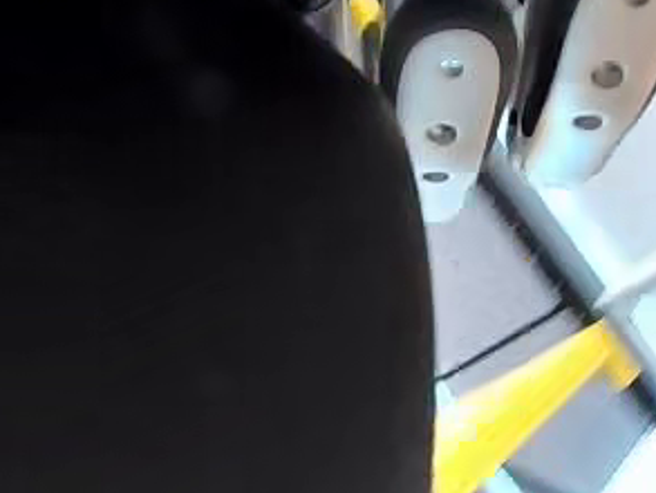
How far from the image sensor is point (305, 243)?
0.074 metres

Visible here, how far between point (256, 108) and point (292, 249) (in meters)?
0.016

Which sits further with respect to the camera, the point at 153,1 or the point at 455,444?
the point at 455,444

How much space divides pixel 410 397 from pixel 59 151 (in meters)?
0.045

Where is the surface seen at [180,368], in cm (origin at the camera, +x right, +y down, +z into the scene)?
(-1.4, 1.2, 6.7)

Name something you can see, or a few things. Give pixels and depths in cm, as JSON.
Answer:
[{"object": "housing", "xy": [52, 364], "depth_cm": 6.2}]

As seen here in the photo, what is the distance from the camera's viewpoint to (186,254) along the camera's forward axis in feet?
0.227

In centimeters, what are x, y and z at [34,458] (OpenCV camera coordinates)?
(-2.5, 1.8, 6.0)

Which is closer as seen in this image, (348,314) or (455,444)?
(348,314)

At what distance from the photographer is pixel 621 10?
0.082 metres

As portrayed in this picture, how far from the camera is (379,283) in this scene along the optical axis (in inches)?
2.90

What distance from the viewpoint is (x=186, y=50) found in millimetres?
75

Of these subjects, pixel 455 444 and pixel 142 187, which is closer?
pixel 142 187

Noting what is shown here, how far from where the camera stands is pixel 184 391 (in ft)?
0.220

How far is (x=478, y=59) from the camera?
0.090 metres

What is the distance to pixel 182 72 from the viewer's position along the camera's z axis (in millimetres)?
74

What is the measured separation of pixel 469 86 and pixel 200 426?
0.058 m
